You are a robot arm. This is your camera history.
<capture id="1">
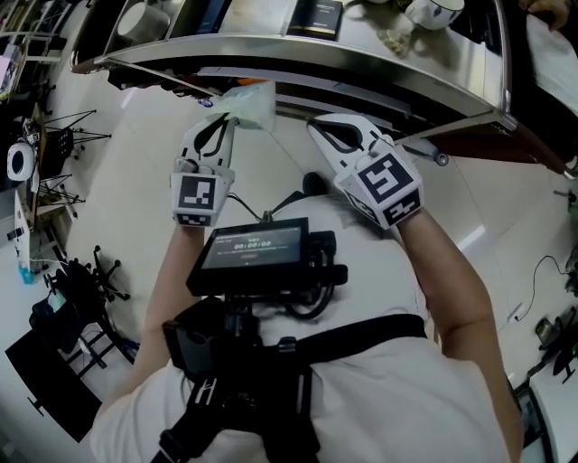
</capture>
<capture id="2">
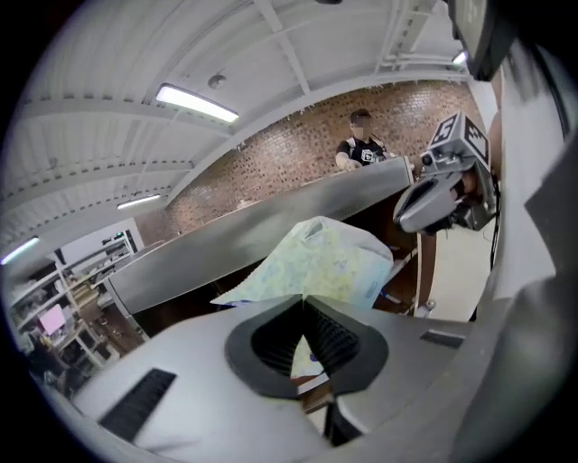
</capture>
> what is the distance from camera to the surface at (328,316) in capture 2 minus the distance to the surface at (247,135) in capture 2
My estimate is -206.8 cm.
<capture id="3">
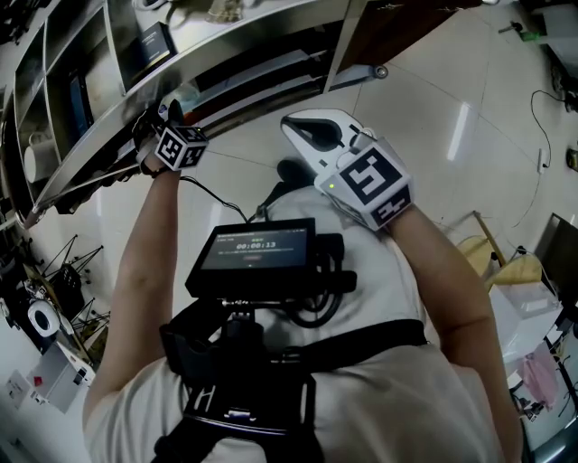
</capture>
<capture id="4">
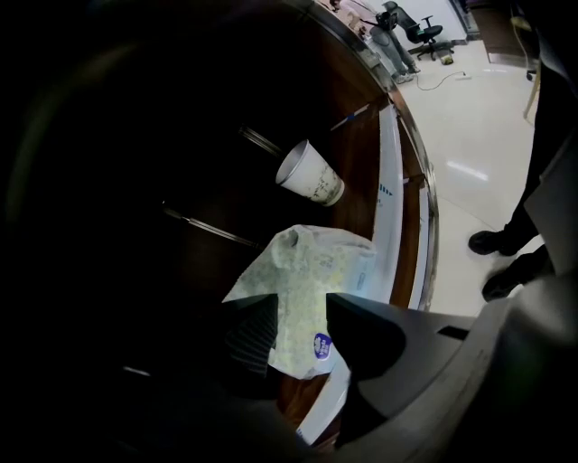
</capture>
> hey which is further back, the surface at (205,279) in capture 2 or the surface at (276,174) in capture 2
Looks like the surface at (276,174) in capture 2.
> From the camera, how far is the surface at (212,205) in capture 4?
I'd say 34.3 cm.
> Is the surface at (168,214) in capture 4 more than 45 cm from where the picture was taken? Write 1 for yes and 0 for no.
0
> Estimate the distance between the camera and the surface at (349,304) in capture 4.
That's 6.8 cm.
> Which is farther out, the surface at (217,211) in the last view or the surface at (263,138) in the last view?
Probably the surface at (263,138) in the last view.
